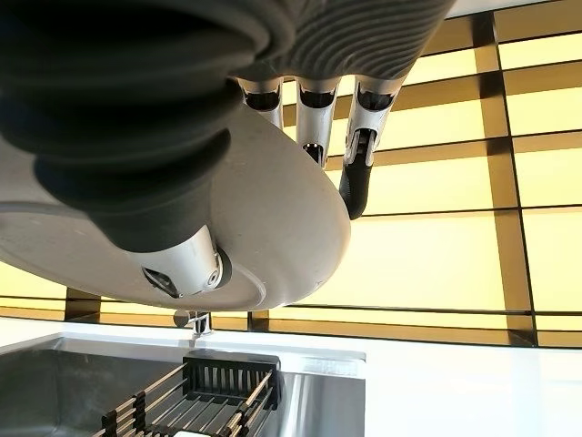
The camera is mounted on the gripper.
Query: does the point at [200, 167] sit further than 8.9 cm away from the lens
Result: no
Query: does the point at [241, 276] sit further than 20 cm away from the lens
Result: no
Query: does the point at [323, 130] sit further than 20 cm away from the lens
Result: no
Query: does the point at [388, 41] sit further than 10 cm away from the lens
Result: no
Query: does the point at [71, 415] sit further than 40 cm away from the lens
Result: yes
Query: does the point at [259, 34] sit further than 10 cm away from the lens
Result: no
